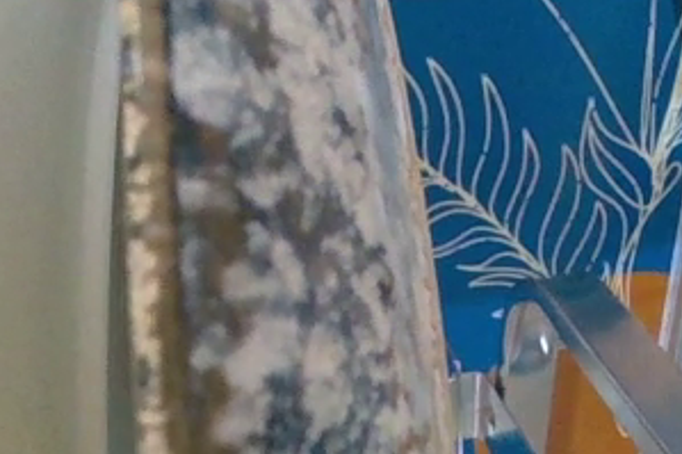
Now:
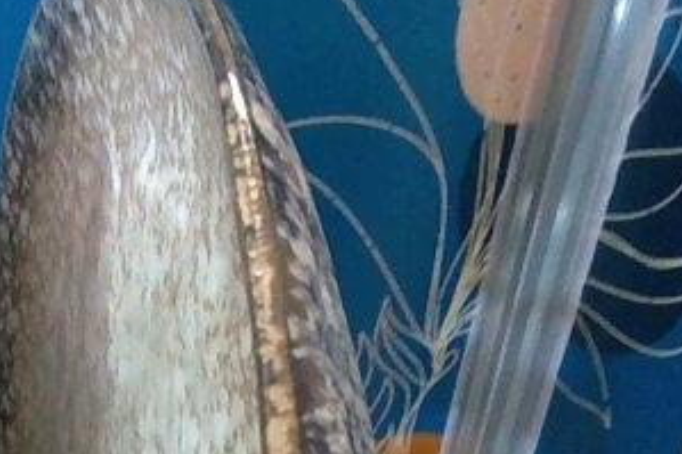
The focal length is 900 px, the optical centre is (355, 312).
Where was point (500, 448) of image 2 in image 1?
out of view
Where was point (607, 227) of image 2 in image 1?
out of view
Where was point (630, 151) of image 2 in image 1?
out of view
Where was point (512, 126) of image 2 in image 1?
out of view
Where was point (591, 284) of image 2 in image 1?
out of view
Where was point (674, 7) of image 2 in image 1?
out of view
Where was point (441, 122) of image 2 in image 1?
out of view
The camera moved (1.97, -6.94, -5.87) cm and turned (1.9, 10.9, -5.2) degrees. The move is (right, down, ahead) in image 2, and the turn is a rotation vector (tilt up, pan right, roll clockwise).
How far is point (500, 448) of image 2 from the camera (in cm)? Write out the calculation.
Same point in image 1: out of view, so can't triangulate
Depth by eye ≈ 52.9 cm
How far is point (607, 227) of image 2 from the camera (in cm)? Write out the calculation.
Same point in image 1: out of view, so can't triangulate
Depth by eye ≈ 45.3 cm
